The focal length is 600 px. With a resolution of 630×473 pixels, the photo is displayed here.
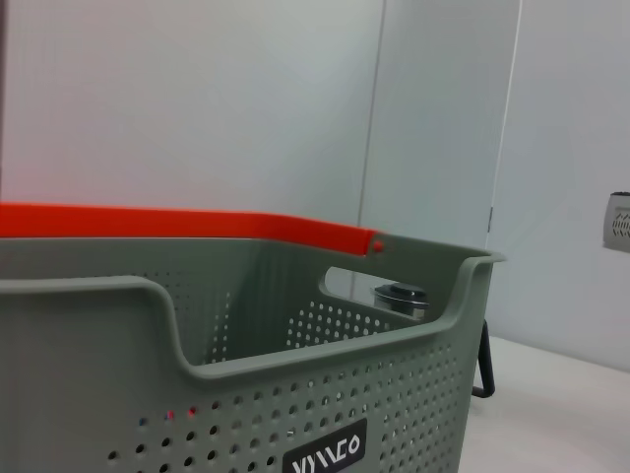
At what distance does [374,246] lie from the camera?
49.4 centimetres

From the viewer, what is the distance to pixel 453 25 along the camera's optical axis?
2.555ft

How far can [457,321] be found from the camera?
340 millimetres

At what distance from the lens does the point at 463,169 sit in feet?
2.852

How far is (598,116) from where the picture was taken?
868 millimetres

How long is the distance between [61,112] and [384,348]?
286 millimetres

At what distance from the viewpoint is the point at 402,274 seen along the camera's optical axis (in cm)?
46.9

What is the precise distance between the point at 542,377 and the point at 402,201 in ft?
0.960

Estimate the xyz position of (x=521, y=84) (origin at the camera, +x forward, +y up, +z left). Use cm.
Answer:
(94.0, 24.3, -33.0)

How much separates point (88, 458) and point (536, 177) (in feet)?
2.819

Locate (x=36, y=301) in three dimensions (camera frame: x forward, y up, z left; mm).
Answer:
(179, -18, 81)

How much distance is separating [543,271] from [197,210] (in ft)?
2.040

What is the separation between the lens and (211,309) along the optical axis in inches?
20.84

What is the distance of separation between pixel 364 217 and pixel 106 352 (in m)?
0.531

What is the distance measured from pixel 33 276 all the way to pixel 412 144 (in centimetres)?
49.0

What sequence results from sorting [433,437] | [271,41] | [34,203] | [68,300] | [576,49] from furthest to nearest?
1. [576,49]
2. [271,41]
3. [34,203]
4. [433,437]
5. [68,300]

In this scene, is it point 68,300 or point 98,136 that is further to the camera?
point 98,136

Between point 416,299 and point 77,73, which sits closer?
point 77,73

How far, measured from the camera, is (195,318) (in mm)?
519

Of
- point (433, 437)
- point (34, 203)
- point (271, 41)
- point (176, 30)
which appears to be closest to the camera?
point (433, 437)

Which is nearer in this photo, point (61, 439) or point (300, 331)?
point (61, 439)

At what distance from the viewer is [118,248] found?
46.2 cm

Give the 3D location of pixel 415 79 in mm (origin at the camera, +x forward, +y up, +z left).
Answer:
(736, 197, -131)
